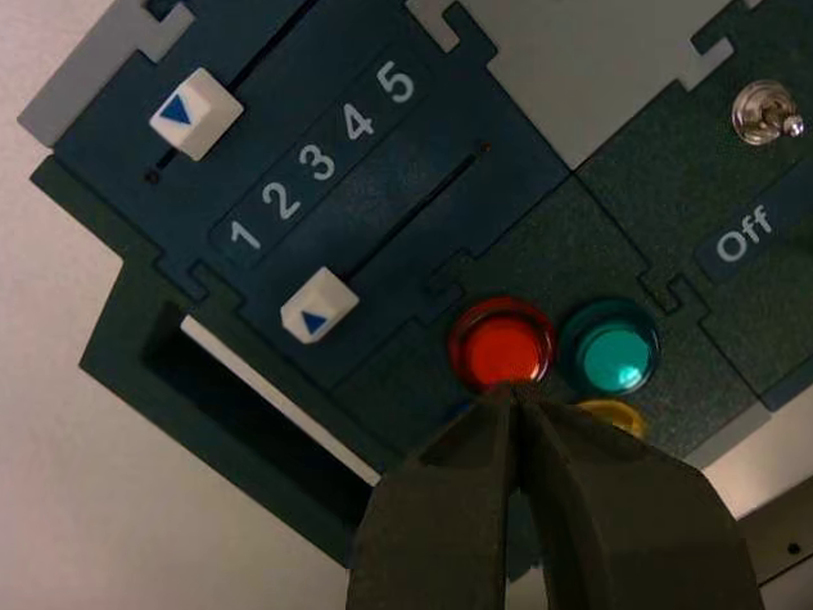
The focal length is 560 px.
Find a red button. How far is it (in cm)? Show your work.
Position in the image: (501, 346)
Edges: (448, 352), (552, 331)
Size in the image = √((552 - 448)² + (352 - 331)²) = 106 px
Real size ≈ 3.2 cm
Distance = focal length · real size / size in the image = 560 · 3.2 / 106 = 16.9 cm
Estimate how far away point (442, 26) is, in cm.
14.2
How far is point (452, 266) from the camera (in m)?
0.162
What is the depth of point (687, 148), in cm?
15.6
